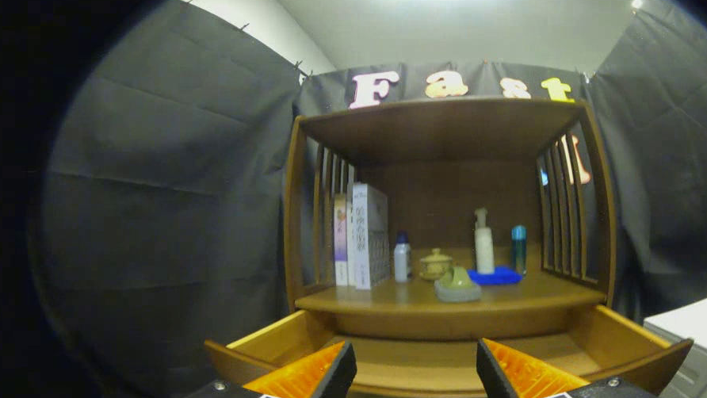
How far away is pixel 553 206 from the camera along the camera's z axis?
0.476 m

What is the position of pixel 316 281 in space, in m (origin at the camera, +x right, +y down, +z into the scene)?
(-0.082, 0.191, 0.509)

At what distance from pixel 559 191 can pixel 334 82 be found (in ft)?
5.001

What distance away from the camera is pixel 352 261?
0.575 meters

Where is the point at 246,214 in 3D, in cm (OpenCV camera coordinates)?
(-46.2, 5.9, 104.3)

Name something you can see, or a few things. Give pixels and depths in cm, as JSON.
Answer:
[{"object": "teal bottle", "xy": [519, 248], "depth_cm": 49.9}, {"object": "drawer", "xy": [449, 366], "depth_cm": 30.5}, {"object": "white pump bottle", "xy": [483, 242], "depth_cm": 54.5}, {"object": "lidded cup", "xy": [437, 263], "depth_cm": 54.5}, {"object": "small white bottle", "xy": [401, 258], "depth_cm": 56.9}, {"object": "blue cloth", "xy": [495, 276], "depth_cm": 45.6}]

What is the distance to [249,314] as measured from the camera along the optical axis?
904 mm

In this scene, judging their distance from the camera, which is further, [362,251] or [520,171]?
[520,171]

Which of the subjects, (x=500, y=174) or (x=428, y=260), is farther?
(x=500, y=174)

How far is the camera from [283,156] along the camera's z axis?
1.304 metres

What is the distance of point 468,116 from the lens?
0.423 metres

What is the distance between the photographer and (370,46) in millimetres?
2613

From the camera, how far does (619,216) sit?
26.96 inches

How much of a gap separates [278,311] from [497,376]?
43.17 inches

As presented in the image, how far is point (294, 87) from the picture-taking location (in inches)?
63.05

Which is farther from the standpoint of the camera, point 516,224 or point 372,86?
point 372,86

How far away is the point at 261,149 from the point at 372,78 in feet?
2.741

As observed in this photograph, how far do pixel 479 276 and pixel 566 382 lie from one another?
46.8cm
